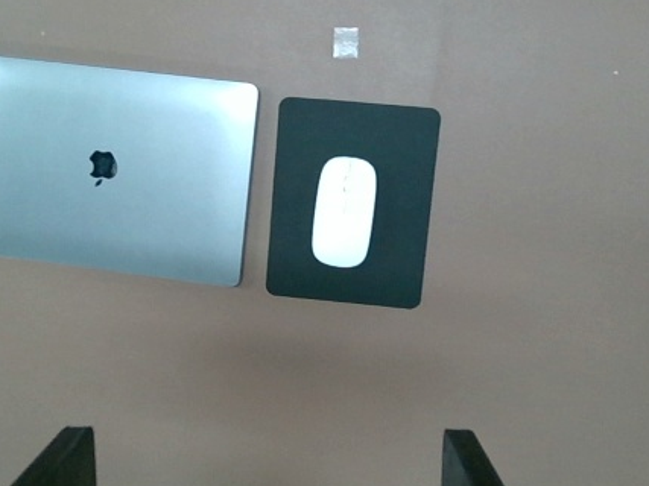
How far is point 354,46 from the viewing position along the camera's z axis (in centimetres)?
58.0

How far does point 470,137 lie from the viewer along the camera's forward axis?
59.0cm

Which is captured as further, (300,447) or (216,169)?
(300,447)

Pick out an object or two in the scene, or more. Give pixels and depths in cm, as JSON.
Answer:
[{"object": "laptop", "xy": [107, 169], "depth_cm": 60.5}, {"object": "mouse", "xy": [344, 213], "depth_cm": 60.5}]

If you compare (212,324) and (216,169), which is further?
(212,324)

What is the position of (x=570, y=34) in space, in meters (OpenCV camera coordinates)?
(0.239, -0.203, 0.568)

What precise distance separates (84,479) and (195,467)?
1.848 feet

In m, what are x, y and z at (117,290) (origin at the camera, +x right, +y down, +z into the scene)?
(-0.225, 0.052, 0.635)

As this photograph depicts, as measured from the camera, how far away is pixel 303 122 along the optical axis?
0.594 metres

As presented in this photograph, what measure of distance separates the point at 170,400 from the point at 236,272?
168mm

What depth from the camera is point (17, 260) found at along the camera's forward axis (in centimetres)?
63.5

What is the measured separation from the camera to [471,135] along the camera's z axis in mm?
589

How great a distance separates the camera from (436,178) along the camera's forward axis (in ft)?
1.964

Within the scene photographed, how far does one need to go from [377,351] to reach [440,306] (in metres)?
0.082

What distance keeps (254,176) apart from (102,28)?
21.8cm

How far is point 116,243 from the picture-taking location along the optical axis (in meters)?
0.619

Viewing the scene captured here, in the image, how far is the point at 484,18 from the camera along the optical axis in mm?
570
